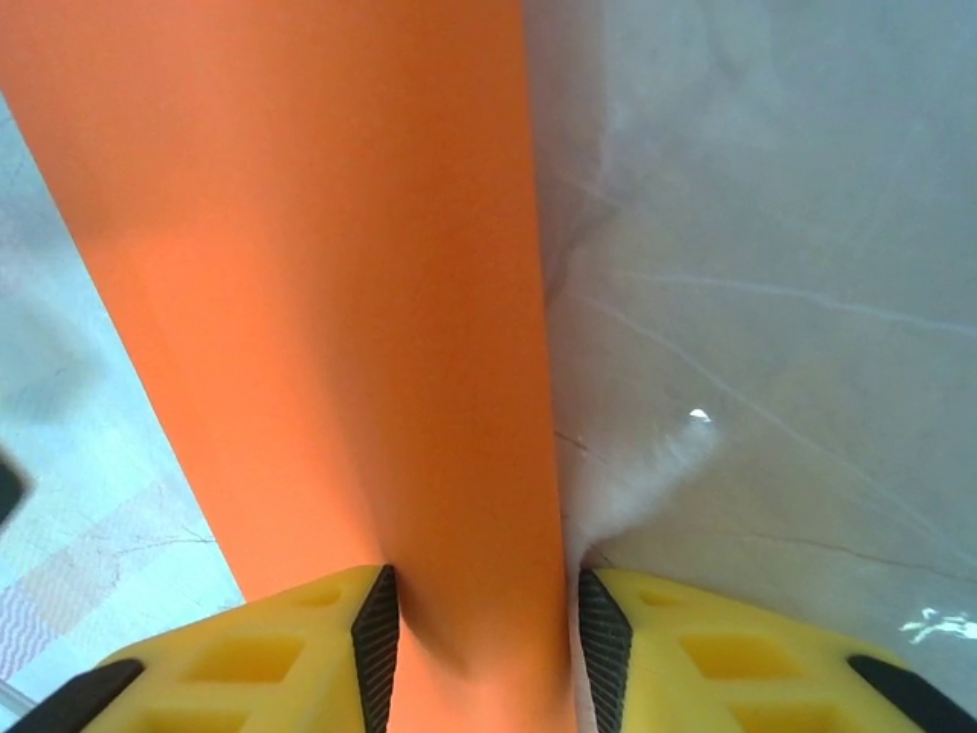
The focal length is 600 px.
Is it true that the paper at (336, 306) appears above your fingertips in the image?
yes
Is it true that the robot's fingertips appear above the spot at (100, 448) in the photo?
no
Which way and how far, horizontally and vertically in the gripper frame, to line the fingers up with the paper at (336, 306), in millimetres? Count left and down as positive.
[+20, -45]
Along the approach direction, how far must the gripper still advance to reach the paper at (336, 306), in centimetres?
0.6
